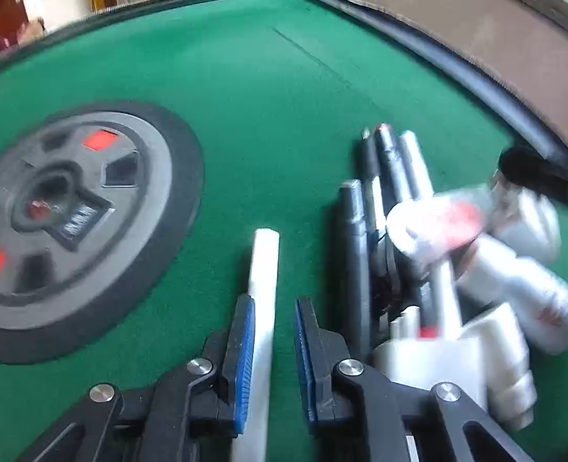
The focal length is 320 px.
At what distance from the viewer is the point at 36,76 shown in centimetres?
29.7

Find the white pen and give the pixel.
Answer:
(258,331)

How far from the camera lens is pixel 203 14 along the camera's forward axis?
391 mm

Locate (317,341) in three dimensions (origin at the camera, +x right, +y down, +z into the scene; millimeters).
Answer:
(10, 32, 89)

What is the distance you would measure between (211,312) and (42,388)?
0.100 m

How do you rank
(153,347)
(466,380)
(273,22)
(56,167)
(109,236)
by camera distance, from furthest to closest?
1. (273,22)
2. (56,167)
3. (109,236)
4. (153,347)
5. (466,380)

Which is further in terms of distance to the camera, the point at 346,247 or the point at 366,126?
the point at 366,126

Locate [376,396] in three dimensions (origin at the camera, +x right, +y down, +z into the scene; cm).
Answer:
(2.2, 3.9, 6.6)

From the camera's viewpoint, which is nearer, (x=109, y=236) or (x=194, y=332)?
(x=194, y=332)

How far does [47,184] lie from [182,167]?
0.352ft

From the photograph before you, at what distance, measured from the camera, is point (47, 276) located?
14.5 centimetres

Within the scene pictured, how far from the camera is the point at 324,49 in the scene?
31.6 centimetres

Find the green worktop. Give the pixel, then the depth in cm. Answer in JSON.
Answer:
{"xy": [266, 71], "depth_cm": 27.6}

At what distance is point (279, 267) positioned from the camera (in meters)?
0.160

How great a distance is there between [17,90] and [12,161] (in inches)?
7.25

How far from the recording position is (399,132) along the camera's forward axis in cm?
23.0

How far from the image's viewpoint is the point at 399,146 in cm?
19.6

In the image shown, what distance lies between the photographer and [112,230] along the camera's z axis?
16.6 centimetres

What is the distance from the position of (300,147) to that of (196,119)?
3.34 inches
